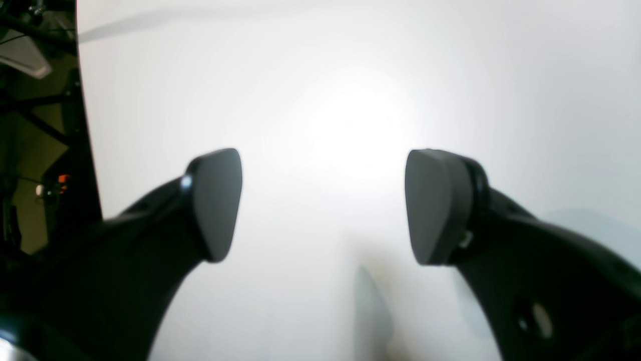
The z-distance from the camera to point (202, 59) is 28.1 cm.
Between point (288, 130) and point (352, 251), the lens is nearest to point (352, 251).
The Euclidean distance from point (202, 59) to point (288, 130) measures 13.1 cm.
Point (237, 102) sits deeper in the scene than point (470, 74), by 8.0 cm.
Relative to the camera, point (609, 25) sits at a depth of 15.1 cm.
